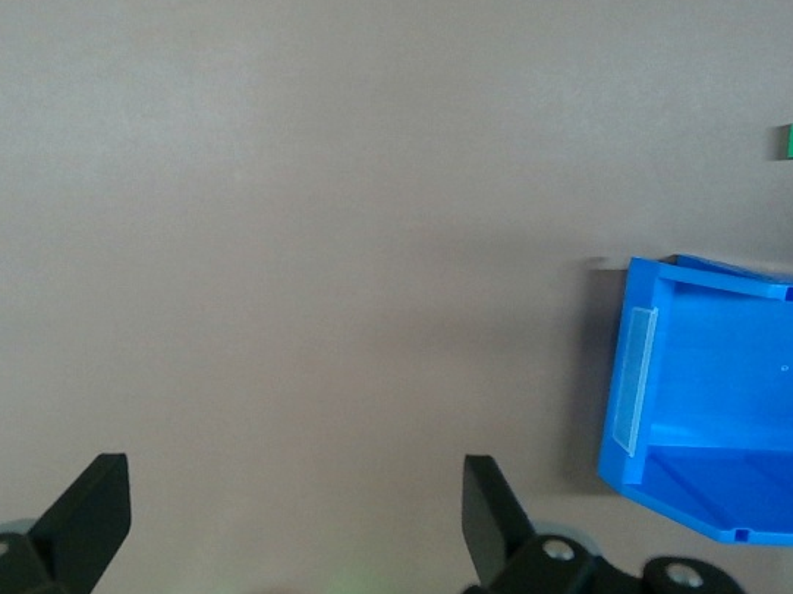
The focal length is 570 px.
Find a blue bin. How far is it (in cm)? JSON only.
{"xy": [701, 421], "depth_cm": 63.7}
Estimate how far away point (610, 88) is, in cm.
57.4
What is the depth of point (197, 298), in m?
0.625
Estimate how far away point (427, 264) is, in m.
0.612
